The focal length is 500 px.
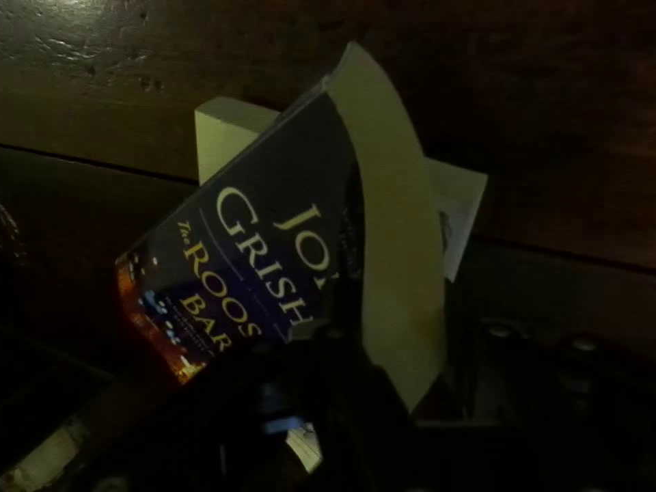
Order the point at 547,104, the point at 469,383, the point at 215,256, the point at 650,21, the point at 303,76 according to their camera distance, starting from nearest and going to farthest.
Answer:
1. the point at 469,383
2. the point at 650,21
3. the point at 547,104
4. the point at 215,256
5. the point at 303,76

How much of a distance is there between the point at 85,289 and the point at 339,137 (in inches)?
13.39

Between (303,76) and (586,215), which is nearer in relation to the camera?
(586,215)

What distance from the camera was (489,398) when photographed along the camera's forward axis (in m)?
0.113

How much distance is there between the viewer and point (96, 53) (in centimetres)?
27.6

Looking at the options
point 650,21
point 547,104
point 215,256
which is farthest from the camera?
point 215,256

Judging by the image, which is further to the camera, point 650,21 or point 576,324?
point 576,324

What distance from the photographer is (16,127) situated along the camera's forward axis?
13.69 inches

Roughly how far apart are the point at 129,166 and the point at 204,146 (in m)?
0.104

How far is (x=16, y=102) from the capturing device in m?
0.335

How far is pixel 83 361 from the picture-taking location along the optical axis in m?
0.484

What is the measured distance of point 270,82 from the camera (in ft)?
0.749

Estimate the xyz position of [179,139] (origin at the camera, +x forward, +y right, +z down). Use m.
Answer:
(0.272, -0.082, -0.059)

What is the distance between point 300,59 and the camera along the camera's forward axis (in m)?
0.216

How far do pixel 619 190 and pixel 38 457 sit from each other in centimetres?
30.2

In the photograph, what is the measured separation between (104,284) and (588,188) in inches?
13.55

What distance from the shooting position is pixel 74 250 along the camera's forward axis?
1.273 feet

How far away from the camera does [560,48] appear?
0.169 meters

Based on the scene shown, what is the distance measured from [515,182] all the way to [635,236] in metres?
0.044

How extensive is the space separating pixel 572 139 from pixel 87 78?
0.850 ft

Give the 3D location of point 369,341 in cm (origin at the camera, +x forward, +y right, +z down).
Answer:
(14.0, 1.1, 2.6)

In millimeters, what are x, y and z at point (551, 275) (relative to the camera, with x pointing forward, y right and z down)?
(203, 88, 12)

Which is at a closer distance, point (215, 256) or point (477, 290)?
point (215, 256)
